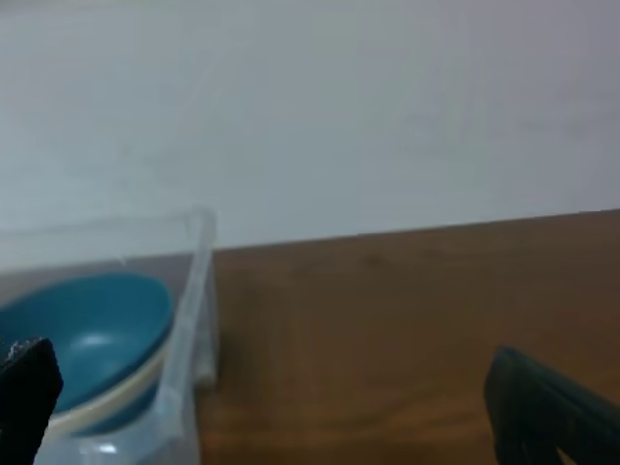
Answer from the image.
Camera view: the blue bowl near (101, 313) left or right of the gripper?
Left.

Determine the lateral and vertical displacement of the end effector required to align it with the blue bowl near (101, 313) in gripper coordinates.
14.7 centimeters left; 17.3 centimeters down.

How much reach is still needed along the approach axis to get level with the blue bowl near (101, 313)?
25.1 centimeters.

